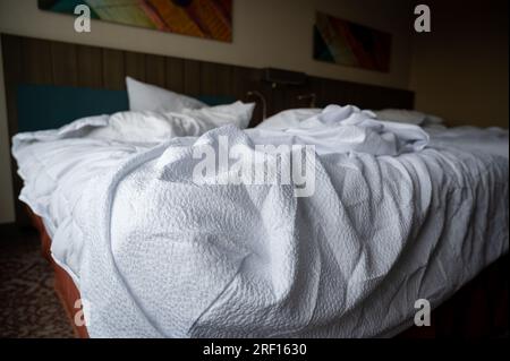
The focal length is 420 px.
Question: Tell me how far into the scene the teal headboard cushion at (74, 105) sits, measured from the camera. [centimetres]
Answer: The depth is 254.0 cm.

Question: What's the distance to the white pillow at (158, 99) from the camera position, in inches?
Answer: It's 110.3 in away.

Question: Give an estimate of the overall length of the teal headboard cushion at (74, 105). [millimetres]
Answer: Looks like 1273 mm.

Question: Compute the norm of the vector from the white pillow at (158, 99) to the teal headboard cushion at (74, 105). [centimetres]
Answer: My estimate is 53.0 cm.

